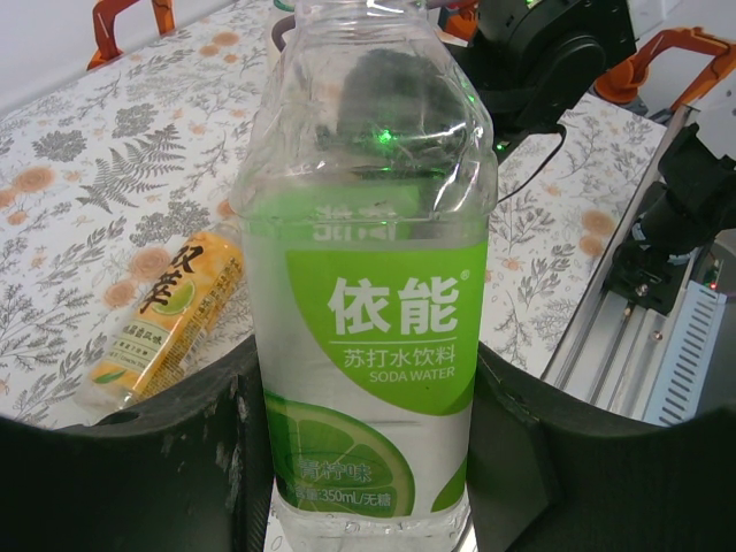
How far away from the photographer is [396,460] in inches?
4.10

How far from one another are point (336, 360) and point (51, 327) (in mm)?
430

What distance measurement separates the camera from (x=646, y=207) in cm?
54.7

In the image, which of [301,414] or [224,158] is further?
[224,158]

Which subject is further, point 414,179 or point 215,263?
point 215,263

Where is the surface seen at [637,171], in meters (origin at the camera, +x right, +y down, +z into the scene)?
(0.365, -0.140, 0.594)

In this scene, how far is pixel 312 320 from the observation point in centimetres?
9.1

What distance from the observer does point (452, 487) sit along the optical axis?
0.112 meters

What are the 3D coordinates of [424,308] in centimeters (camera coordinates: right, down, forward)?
(1.2, 0.6, 8.9)

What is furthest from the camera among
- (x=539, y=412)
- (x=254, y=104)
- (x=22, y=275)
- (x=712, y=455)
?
(x=254, y=104)

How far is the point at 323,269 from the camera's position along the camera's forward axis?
0.087 m

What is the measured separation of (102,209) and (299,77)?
19.38 inches

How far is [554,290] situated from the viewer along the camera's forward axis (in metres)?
0.477

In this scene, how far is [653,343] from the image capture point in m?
0.450

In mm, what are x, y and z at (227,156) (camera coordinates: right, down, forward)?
(-169, -148, 555)

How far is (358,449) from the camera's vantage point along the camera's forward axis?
0.103 m

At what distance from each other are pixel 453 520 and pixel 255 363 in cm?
6.7

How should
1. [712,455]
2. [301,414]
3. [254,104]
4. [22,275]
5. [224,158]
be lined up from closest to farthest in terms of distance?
[712,455] < [301,414] < [22,275] < [224,158] < [254,104]

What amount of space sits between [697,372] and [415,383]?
0.469 metres

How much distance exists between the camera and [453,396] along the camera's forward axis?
10.0 centimetres

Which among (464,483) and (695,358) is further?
(695,358)

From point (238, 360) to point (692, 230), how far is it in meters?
0.516

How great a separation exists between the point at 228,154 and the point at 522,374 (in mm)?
529
